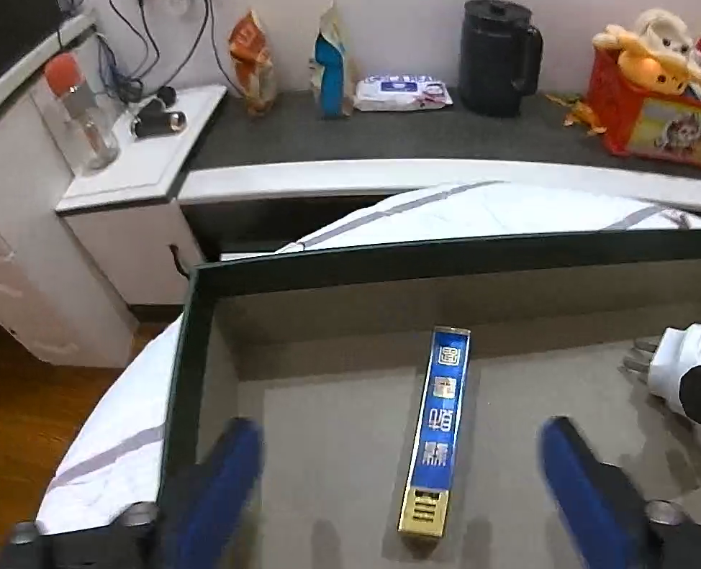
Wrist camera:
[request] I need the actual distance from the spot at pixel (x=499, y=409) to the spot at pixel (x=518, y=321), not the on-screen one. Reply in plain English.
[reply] My estimate is 3.8 centimetres.
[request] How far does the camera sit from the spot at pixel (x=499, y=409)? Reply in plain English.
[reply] The spot at pixel (x=499, y=409) sits about 16.3 centimetres away.
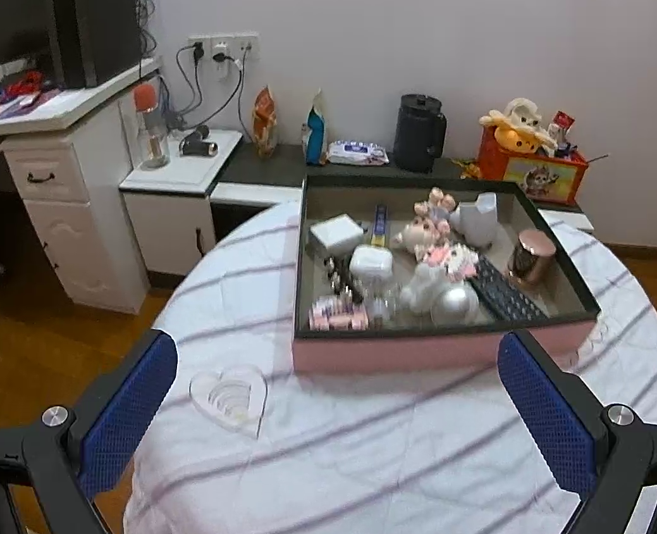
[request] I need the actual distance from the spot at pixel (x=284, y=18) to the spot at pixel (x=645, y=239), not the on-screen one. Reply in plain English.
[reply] My estimate is 185.7 centimetres.
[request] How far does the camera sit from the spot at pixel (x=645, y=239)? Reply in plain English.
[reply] The spot at pixel (x=645, y=239) sits about 143.4 centimetres away.
